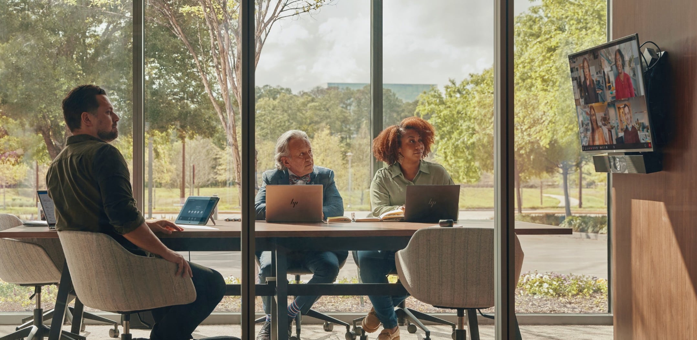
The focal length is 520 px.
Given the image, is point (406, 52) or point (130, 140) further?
point (406, 52)

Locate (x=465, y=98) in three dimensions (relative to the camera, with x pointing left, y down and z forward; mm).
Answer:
(-739, -454, 3309)

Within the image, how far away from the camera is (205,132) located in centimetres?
227

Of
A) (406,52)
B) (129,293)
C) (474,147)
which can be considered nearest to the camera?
(129,293)

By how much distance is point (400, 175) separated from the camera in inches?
134

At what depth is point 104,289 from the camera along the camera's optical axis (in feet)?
7.27

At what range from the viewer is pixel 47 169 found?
8.12ft

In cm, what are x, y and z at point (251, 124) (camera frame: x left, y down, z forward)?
(40, -19, 215)

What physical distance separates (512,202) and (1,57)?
250 centimetres

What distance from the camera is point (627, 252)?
306 centimetres

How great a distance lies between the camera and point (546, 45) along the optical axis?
2.82 meters

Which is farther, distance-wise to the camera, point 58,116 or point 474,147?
point 474,147

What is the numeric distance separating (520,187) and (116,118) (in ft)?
6.21

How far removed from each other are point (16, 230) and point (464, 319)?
220 centimetres

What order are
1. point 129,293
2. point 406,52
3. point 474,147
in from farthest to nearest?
1. point 406,52
2. point 474,147
3. point 129,293

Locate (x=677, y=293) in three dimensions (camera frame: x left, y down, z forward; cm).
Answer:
(-167, 63, 265)

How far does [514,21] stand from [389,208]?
4.41ft

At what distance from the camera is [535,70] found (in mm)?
2648

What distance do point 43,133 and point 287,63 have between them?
1.40m

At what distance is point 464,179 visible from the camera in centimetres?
303

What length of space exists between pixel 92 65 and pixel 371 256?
174 cm

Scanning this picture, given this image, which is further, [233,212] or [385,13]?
[385,13]

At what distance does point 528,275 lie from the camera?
8.28 feet
